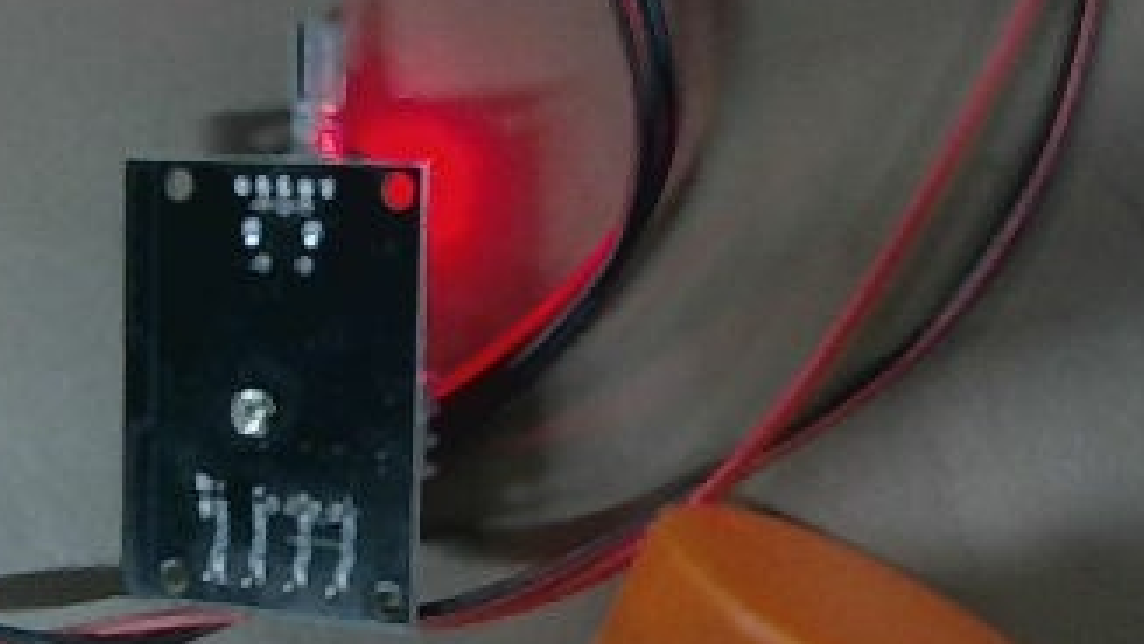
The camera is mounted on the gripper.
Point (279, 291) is 0.7 in above the table.
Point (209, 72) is 0.0 in above the table.
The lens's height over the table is 7.4 in.
